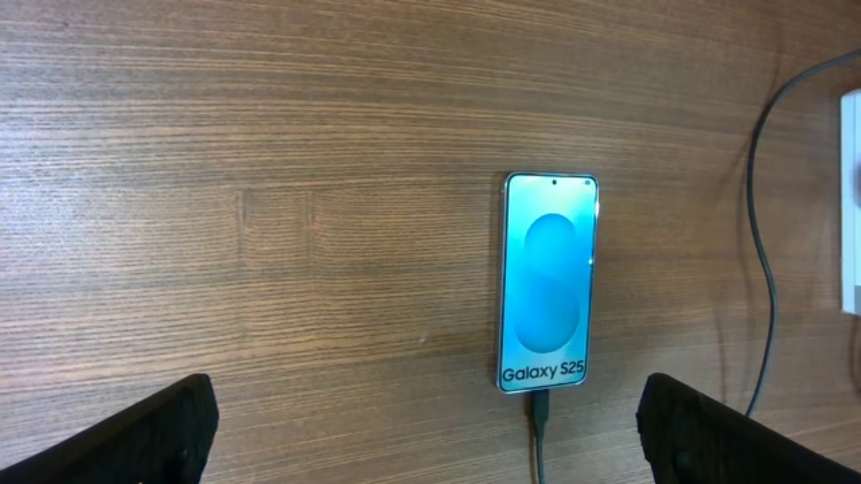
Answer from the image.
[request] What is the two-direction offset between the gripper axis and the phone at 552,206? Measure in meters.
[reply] right by 0.080 / down by 0.033
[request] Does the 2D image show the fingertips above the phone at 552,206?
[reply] No.
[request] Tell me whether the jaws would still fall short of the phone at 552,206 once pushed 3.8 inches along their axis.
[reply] Yes.
